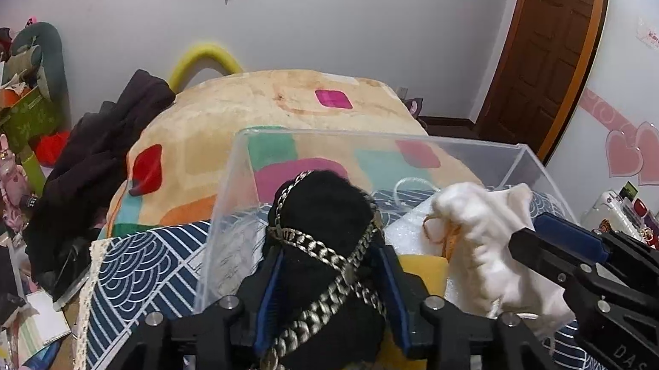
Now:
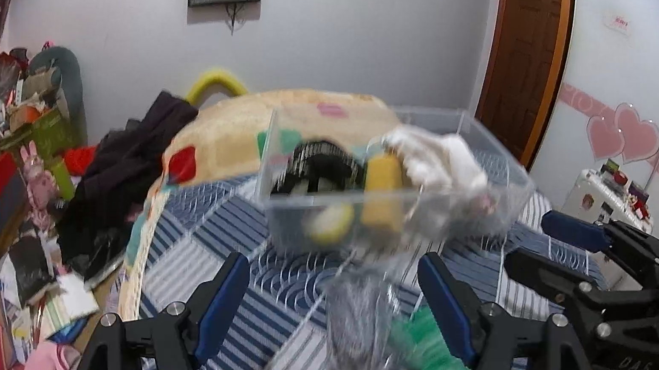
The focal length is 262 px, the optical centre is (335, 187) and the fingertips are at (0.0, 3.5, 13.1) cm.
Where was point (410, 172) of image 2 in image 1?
[485, 269]
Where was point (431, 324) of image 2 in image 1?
out of view
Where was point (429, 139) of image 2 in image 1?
[508, 213]
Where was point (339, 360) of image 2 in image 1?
out of view
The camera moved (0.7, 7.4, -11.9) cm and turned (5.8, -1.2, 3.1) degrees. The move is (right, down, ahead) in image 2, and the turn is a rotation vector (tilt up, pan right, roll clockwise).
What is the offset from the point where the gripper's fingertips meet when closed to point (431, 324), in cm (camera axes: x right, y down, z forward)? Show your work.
In image 1: out of view, so can't triangulate
Depth ≈ 16.1 cm
Right of the camera ≈ 7.0 cm
Down from the camera ≈ 9.9 cm
From the fingertips = (right, down, depth) - fingertips = (7.0, 9.9, 16.1) - (0.0, 3.5, 13.1) = (7.0, 6.4, 3.0) cm
Between the fingers? no
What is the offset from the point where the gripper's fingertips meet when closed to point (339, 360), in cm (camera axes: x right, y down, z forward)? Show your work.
In image 1: out of view, so can't triangulate
Depth ≈ 14.9 cm
Right of the camera ≈ 0.3 cm
Down from the camera ≈ 11.7 cm
From the fingertips = (right, down, depth) - fingertips = (0.3, 11.7, 14.9) - (0.0, 3.5, 13.1) = (0.3, 8.2, 1.8) cm
Between the fingers? no
